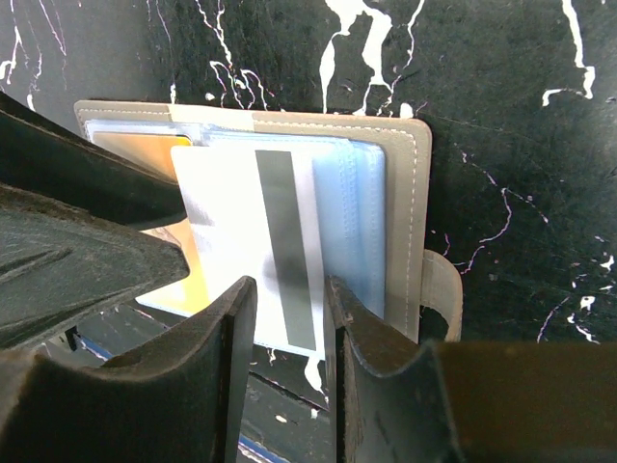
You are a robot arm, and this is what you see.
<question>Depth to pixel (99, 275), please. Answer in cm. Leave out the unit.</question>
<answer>13</answer>
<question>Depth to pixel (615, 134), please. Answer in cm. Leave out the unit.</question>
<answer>10</answer>
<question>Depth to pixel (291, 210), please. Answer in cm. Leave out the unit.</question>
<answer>14</answer>
